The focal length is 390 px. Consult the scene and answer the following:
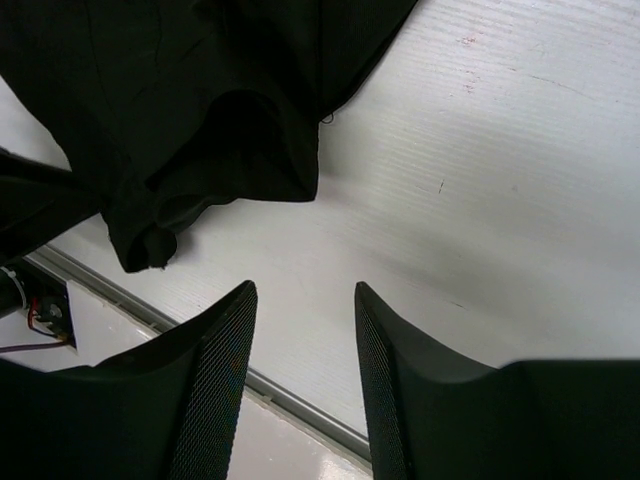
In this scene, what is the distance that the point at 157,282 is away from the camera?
38.3 cm

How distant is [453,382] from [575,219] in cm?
19.5

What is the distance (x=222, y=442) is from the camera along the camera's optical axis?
0.100 meters

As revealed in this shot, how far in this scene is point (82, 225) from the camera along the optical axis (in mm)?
405

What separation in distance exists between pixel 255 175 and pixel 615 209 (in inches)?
7.19

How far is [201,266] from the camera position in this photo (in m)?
0.343

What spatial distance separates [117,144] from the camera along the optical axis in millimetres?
310

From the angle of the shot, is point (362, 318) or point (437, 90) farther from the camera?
point (437, 90)

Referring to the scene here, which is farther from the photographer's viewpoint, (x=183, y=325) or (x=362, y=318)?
(x=362, y=318)

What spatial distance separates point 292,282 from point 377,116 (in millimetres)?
140

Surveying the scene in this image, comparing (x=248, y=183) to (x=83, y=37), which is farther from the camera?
(x=83, y=37)

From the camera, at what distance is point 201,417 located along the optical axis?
8.2cm

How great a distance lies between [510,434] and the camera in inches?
1.40

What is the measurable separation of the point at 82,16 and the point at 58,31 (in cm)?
3.4

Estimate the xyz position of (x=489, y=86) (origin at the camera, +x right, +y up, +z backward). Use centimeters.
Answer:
(8.3, 7.8, -19.1)

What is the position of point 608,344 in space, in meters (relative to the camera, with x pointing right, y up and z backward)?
(0.159, -0.054, -0.214)

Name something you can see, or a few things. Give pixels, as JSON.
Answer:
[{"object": "clothing", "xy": [150, 100]}]

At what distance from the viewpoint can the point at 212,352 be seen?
0.295ft
